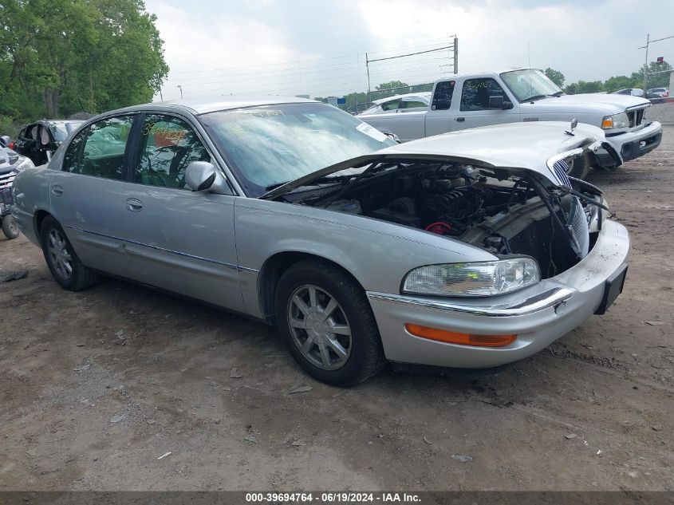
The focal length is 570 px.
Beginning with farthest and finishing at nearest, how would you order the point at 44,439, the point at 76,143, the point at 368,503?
1. the point at 76,143
2. the point at 44,439
3. the point at 368,503

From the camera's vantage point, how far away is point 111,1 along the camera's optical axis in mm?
45312

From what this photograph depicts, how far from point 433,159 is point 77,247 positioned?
332 cm

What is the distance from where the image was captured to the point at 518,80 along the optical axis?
30.8 ft

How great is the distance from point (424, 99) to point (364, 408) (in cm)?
1064

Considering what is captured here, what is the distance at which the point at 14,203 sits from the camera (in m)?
5.68

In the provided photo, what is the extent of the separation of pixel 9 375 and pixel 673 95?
104ft

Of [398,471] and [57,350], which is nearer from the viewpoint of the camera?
[398,471]

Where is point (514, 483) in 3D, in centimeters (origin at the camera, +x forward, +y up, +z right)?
(242, -98, 75)

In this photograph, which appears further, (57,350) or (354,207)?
(57,350)

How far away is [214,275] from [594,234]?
252 cm

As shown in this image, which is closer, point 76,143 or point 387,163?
point 387,163

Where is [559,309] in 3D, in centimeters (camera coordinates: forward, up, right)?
(276, -27, 107)

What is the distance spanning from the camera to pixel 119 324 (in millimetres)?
4539

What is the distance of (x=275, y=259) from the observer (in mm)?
3346

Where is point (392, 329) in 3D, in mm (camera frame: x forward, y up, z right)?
(2863, -387, 279)

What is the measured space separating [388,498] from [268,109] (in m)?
2.82

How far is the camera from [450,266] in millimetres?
2678

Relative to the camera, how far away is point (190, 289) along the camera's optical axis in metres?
3.92

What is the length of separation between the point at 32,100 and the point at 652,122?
4776 centimetres

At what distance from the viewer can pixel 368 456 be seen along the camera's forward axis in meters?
2.68

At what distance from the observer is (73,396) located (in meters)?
3.49

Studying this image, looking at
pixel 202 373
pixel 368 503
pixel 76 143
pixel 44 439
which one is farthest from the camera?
pixel 76 143
